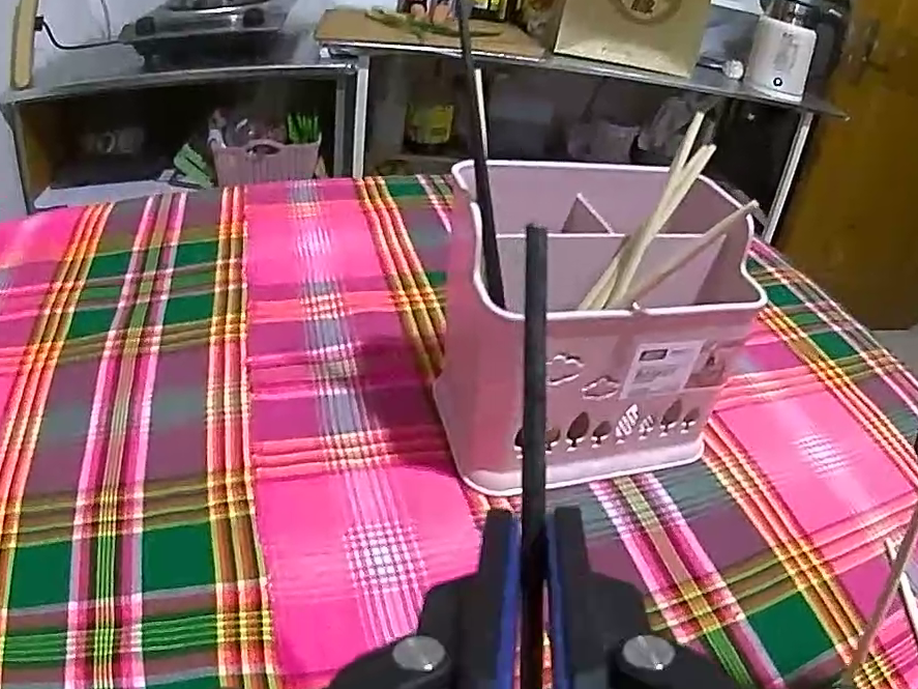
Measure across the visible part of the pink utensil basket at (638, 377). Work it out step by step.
Real span ≈ 17.0 cm
Edges: (595, 478), (606, 166)
Span in pixels = sqrt((606 - 595)^2 + (478 - 166)^2) = 312 px
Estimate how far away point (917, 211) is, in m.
1.702
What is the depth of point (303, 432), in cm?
33.1
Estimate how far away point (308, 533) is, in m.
0.282
